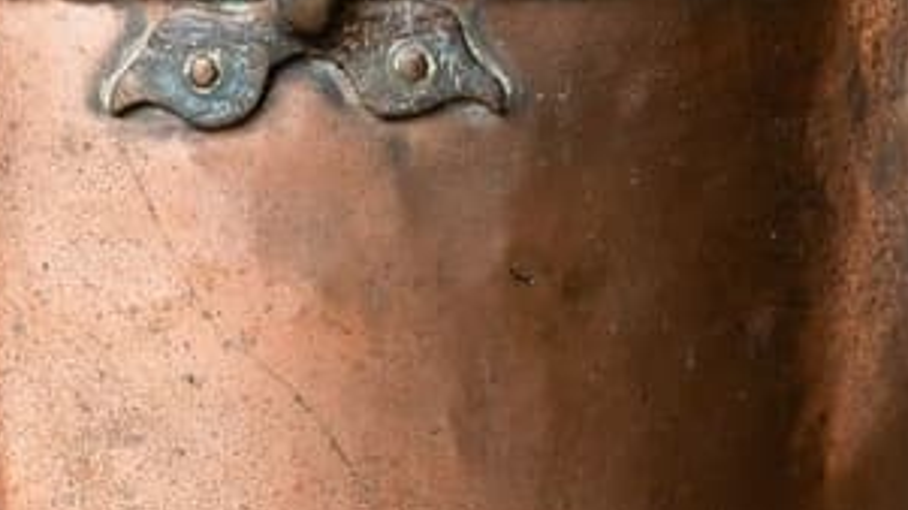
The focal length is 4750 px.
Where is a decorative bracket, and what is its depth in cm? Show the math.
Location: (306, 7)
Edges: (128, 37), (450, 7)
Apparent size = √((450 − 128)² + (37 − 7)²) = 323 px
Physical size ≈ 7.4 cm
Depth = focal length × physical size / apparent size = 4750 × 7.4 / 323 = 108.8 cm
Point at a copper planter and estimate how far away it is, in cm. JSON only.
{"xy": [315, 354], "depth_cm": 110.2}
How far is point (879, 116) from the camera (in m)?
1.153
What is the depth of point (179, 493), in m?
1.113
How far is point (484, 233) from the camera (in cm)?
109.9
